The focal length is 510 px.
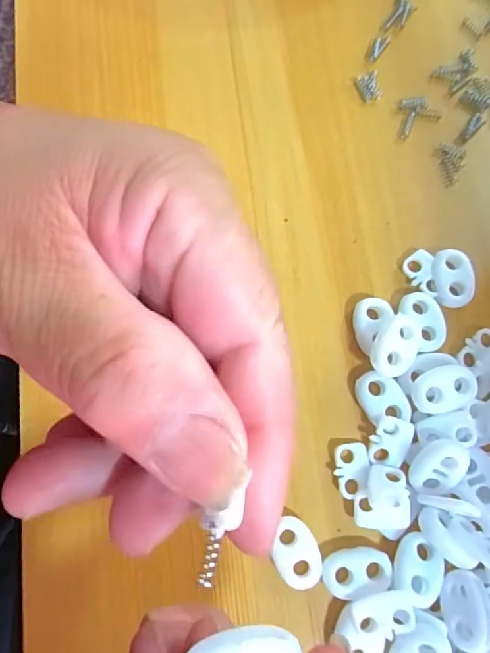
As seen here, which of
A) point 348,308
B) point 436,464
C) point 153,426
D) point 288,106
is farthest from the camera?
point 288,106

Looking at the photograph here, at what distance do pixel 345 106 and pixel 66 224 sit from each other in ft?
0.524

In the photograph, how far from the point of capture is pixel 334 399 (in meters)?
0.186

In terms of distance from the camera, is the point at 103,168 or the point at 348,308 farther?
the point at 348,308

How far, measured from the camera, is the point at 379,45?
0.222m

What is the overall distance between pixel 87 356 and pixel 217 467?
2.9 centimetres

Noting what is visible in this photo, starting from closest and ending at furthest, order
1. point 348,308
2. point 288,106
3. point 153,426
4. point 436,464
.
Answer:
point 153,426 < point 436,464 < point 348,308 < point 288,106

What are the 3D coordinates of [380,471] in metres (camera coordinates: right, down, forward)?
(0.046, 0.049, 0.175)

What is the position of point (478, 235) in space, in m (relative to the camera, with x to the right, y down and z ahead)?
(0.092, -0.036, 0.203)

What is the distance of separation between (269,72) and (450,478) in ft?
0.572

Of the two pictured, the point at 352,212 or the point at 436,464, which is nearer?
the point at 436,464

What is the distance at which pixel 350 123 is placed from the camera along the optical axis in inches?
8.41

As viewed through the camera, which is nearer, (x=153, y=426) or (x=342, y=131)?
(x=153, y=426)

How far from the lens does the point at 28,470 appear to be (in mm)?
108

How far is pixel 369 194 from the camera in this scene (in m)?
0.205

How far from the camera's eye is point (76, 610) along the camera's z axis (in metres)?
0.162

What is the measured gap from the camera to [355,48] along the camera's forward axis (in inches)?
8.72

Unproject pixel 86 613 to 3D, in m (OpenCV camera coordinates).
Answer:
(-0.050, 0.091, 0.162)

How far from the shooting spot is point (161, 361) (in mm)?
89

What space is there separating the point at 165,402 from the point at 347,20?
0.210 meters

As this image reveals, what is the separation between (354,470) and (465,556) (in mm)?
41

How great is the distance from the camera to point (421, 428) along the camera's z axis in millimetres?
175
